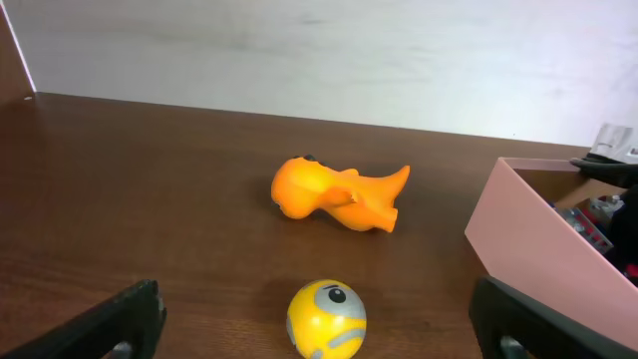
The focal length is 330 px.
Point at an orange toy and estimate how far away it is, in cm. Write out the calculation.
Location: (355, 197)
Edges: (271, 186), (394, 199)
Size in the image = sqrt((394 - 271)^2 + (199 - 186)^2) = 124 px
Actual size ≈ 13.1 cm
Distance from the camera = focal length * actual size / size in the image = 330 * 13.1 / 124 = 34.9 cm
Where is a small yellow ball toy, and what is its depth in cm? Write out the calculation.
Location: (326, 310)
Edges: (287, 319), (365, 319)
Size in the image = 365 - 287 = 78 px
Actual size ≈ 5.4 cm
Distance from the camera = focal length * actual size / size in the image = 330 * 5.4 / 78 = 22.8 cm
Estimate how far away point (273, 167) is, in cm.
46.3
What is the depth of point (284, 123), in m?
0.592
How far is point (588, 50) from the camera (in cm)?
53.5
